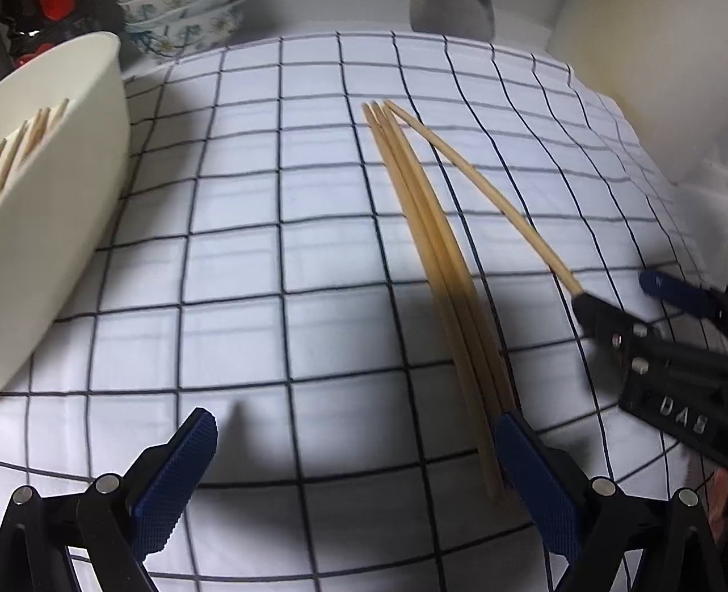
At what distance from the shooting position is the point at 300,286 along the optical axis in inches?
5.91

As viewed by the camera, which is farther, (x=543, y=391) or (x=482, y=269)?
(x=482, y=269)

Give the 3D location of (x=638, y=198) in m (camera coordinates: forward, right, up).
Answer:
(0.210, 0.223, 0.083)

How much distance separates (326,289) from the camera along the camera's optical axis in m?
0.151

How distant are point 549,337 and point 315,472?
0.402ft

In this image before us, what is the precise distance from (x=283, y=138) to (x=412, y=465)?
7.44 inches

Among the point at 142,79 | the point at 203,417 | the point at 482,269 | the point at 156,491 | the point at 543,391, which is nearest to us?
the point at 156,491

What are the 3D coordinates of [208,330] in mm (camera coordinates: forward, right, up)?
(136, -66, -14)

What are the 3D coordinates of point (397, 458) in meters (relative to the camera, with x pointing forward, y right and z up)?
(0.121, 0.013, -0.061)

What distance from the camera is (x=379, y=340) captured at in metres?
0.142

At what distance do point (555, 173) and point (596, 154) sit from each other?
0.244 ft

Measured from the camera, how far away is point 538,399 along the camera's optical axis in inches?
5.38

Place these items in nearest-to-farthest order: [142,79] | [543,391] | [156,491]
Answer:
[156,491] → [543,391] → [142,79]

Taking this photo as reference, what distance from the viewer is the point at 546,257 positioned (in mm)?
174

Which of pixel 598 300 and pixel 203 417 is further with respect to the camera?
pixel 598 300

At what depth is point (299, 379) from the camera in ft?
0.432

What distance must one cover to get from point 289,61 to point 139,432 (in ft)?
0.862

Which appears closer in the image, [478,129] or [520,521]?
[520,521]

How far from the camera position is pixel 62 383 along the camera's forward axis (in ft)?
0.373

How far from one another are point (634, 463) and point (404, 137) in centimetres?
22.7

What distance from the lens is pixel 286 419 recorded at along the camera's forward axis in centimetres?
12.4

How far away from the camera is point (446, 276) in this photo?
15.6 cm

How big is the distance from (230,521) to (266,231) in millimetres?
129
